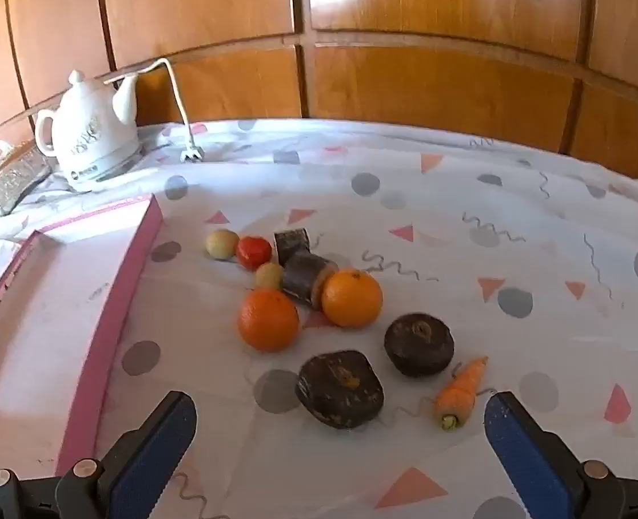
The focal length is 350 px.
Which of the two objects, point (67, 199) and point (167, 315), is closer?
point (167, 315)

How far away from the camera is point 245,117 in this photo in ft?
1.733

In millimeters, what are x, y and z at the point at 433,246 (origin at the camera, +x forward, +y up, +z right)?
(299, 12, 100)

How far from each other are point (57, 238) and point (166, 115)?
0.315m

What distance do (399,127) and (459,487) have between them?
0.440 meters

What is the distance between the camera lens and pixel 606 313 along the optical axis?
0.219m

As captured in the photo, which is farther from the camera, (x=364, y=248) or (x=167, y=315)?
(x=364, y=248)

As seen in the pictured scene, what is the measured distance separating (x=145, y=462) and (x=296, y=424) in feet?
0.399

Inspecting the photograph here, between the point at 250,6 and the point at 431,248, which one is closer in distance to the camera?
the point at 431,248

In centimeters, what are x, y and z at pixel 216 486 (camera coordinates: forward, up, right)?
(15.0, -11.6, -5.5)

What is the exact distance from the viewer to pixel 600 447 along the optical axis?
0.139 m

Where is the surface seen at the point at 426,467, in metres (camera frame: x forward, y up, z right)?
(0.153, -0.107, 0.055)

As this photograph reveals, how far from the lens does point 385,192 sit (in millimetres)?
366

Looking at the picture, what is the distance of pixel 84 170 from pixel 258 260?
402 millimetres

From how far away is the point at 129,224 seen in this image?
1.143 ft

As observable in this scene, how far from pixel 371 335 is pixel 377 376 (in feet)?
0.103

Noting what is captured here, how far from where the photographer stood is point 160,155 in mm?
524

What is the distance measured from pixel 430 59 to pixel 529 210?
0.807 ft

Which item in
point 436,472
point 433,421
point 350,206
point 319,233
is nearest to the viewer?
point 436,472

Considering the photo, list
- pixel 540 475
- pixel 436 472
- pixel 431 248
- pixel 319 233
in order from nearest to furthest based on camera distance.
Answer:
pixel 540 475
pixel 436 472
pixel 431 248
pixel 319 233

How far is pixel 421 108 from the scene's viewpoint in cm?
44.6

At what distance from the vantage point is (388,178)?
0.372 meters

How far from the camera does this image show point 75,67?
1.719 feet
